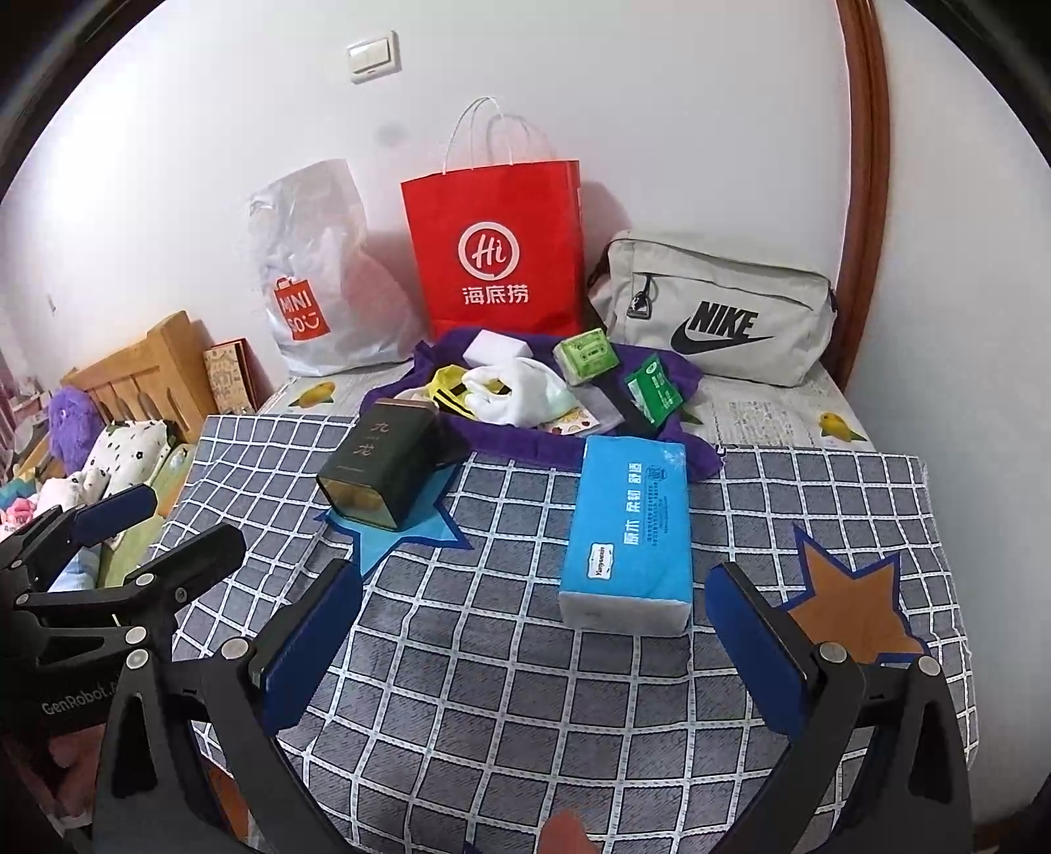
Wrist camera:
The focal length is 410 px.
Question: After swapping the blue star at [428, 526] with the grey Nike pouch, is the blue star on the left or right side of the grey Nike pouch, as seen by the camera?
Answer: right

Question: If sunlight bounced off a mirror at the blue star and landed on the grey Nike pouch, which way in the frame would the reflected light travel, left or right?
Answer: right

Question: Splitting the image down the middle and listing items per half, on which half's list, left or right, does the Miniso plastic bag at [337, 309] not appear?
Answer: right

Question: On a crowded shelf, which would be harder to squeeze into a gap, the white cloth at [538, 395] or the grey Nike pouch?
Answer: the grey Nike pouch

